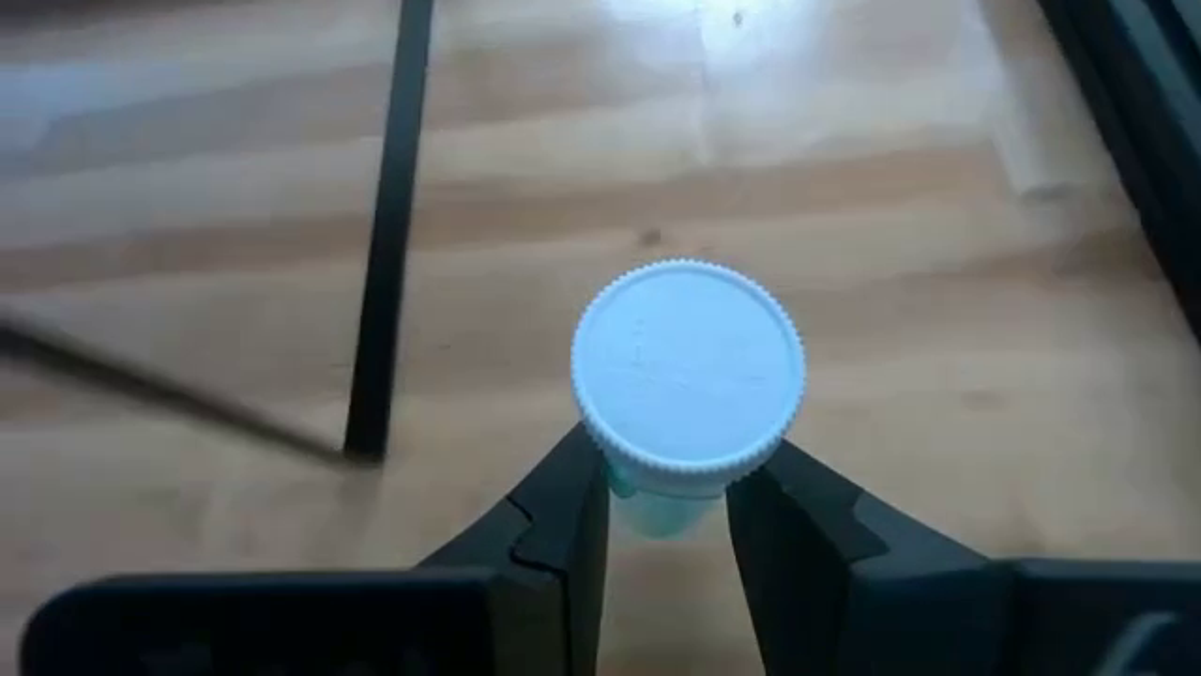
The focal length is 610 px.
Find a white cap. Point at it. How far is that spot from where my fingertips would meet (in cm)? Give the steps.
Where the fingertips would meet: at (670, 442), depth ≈ 10.9 cm
White cap: at (685, 346), depth ≈ 6.7 cm
Ahead = object depth - fingertip depth = 6.7 - 10.9 = -4.2 cm
Right of the fingertips ≈ -0.2 cm
Down from the fingertips ≈ -1.8 cm
Straight-line distance = √(ahead² + right² + down²) = √((-4.2)² + (-0.2)² + (-1.8)²) = 4.6 cm
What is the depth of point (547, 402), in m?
0.15
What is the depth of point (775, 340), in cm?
6.8
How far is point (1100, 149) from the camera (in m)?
0.16
